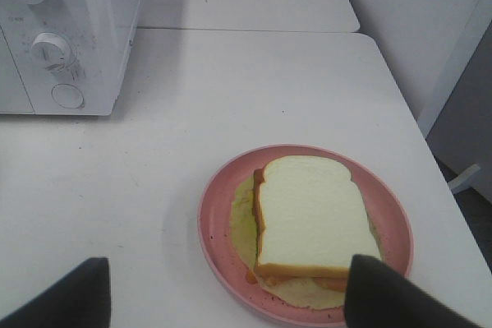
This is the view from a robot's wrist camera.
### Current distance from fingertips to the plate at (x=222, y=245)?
0.289 meters

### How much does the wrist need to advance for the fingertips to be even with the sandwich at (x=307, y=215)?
0.239 meters

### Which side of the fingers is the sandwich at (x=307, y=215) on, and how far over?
0.077 meters to the right

